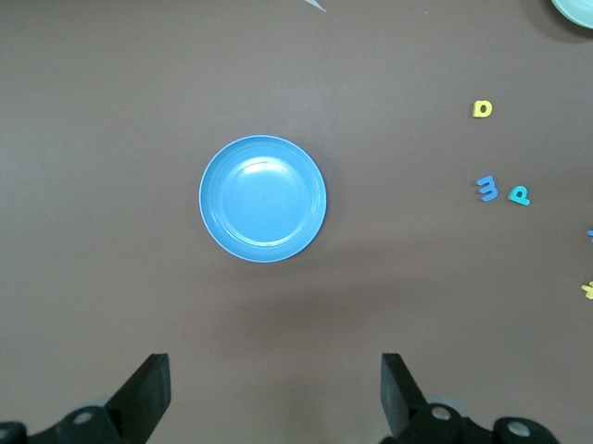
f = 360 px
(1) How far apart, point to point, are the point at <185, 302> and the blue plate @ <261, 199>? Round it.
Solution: 0.22 metres
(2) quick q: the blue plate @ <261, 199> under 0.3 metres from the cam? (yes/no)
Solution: no
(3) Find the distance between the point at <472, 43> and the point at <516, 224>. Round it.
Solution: 0.29 metres
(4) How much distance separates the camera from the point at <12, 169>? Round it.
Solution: 0.59 metres
